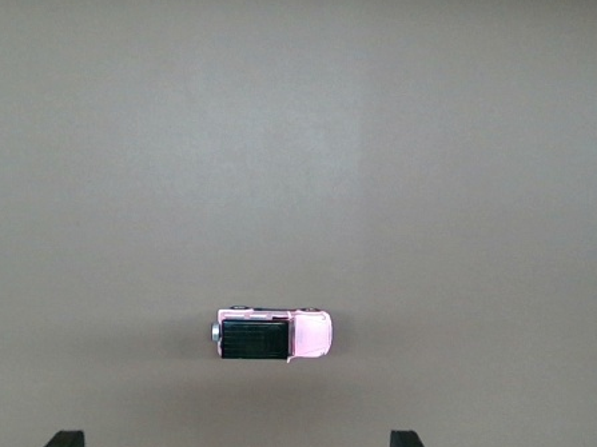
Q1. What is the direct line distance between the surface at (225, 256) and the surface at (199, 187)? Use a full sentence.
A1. From the surface at (225, 256) to the surface at (199, 187) it is 8.3 centimeters.

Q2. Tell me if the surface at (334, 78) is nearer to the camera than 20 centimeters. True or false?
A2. False.

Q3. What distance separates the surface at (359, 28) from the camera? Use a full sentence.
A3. The distance between the lens and the surface at (359, 28) is 58.9 centimeters.

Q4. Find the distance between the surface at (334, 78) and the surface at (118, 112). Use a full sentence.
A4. The vector from the surface at (334, 78) to the surface at (118, 112) has a length of 24.3 centimeters.

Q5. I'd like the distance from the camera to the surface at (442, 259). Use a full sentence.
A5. The range from the camera to the surface at (442, 259) is 60.0 centimeters.

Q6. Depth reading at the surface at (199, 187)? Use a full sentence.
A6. The distance between the lens and the surface at (199, 187) is 57.6 centimeters.

